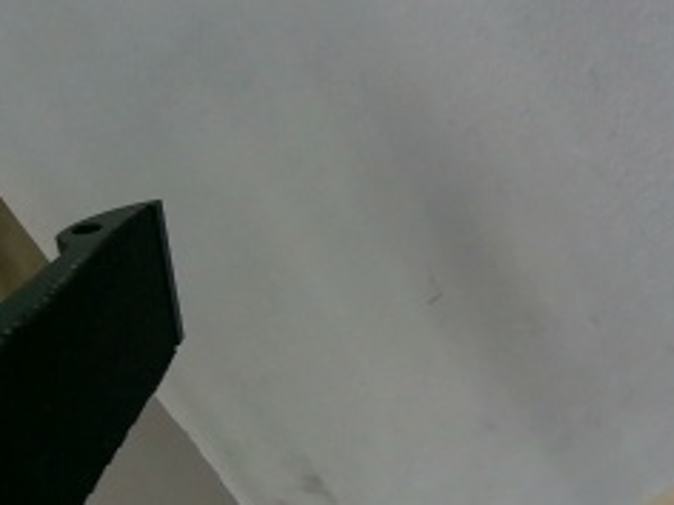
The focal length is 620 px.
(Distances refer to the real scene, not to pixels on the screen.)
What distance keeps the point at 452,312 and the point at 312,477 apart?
0.076 meters

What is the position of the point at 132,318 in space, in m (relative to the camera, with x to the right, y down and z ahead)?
(-0.029, 0.009, 0.094)

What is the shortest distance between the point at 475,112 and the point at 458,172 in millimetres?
20

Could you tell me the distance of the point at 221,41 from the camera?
0.197 meters

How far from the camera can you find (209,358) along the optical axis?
0.712ft

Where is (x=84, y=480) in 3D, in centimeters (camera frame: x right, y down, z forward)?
(-3.1, 2.8, 8.2)

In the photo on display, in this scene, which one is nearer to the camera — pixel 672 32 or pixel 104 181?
pixel 672 32

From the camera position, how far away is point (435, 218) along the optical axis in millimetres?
199

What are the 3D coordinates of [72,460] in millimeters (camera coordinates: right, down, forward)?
(-31, 25, 79)

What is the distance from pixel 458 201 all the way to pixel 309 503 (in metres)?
0.117

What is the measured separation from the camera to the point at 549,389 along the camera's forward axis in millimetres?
204

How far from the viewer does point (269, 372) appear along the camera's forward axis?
21.5cm

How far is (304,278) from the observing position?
0.682ft

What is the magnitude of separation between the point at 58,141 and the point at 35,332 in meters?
0.156

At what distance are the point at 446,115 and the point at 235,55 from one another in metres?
0.069

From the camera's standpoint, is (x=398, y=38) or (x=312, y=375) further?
(x=312, y=375)

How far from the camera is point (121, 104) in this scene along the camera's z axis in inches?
8.09

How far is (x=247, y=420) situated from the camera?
219mm

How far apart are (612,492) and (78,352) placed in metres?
0.192

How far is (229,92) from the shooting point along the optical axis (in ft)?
0.656
